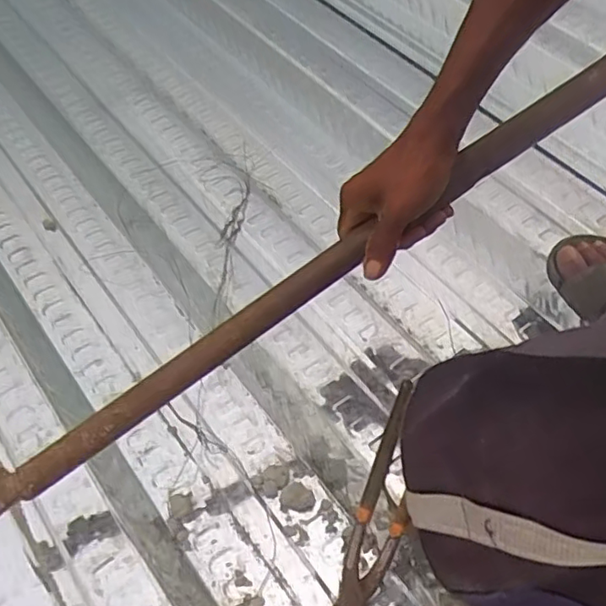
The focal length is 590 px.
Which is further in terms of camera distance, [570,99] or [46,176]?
[46,176]

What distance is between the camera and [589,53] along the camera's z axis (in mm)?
1002

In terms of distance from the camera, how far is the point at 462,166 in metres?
0.499

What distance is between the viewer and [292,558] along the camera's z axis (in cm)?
53.5

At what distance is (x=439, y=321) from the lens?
2.290 ft

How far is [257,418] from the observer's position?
2.061 feet

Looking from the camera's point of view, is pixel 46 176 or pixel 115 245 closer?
pixel 115 245

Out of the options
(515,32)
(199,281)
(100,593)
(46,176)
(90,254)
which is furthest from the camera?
(46,176)

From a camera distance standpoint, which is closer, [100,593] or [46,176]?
[100,593]

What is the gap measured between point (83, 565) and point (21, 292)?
0.395m

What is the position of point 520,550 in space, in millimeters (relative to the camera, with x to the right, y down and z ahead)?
(48, 55, 125)

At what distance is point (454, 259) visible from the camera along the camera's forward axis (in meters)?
0.743

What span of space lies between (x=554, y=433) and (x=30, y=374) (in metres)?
0.607

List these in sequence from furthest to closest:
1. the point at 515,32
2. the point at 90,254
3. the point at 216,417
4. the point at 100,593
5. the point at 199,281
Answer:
1. the point at 90,254
2. the point at 199,281
3. the point at 216,417
4. the point at 100,593
5. the point at 515,32

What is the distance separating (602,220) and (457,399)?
67.3cm

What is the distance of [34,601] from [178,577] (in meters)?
0.121

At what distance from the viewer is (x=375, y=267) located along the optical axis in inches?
18.77

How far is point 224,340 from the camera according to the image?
1.557 ft

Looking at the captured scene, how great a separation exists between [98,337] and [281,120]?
0.456 meters

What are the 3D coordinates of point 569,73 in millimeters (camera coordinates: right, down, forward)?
(449, -385, 1003)

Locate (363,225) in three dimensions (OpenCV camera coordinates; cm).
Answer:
(5.1, -6.4, 49.3)

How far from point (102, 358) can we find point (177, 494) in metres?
0.197

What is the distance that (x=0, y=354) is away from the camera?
635 mm
